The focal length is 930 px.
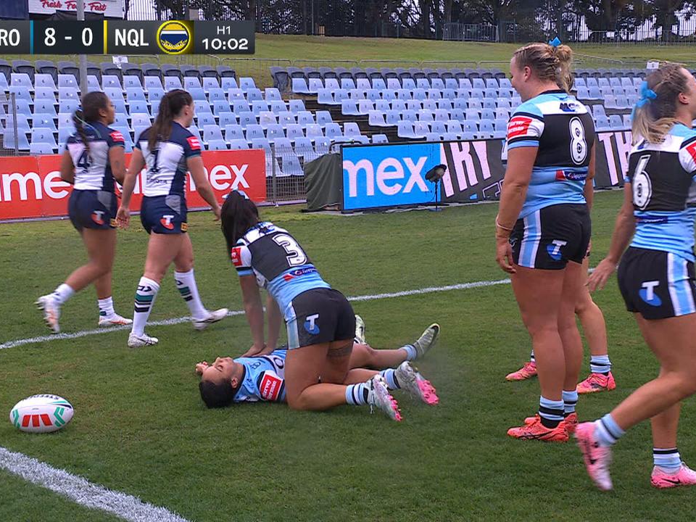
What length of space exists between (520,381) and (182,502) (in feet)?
8.51

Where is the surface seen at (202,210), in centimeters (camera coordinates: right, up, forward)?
(-241, 84, 1557)

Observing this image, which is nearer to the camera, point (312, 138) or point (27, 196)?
point (27, 196)

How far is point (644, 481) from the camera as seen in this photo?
168 inches

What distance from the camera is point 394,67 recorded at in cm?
3328

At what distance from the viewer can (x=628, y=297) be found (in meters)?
3.88

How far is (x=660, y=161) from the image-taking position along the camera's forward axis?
3.80 m

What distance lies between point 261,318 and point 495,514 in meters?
2.36

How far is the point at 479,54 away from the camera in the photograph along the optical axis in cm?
4165

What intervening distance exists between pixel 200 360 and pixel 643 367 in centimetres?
303

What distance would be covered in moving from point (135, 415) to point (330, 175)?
34.2 ft

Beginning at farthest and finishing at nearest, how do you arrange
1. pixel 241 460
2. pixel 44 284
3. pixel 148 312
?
1. pixel 44 284
2. pixel 148 312
3. pixel 241 460

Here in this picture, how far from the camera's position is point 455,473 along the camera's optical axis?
4.41 metres

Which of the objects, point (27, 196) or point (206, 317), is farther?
point (27, 196)

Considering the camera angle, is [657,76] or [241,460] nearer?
[657,76]

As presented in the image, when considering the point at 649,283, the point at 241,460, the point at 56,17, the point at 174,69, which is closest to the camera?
the point at 649,283

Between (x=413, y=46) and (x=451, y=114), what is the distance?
19.3m

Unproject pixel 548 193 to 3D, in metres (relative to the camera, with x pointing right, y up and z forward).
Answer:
(0.99, 0.34, 4.59)

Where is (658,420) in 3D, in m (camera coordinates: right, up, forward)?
(1.39, -0.71, 4.12)

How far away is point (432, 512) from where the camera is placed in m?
3.99

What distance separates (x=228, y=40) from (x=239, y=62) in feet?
28.7

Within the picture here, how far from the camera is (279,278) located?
208 inches

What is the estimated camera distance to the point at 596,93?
1227 inches
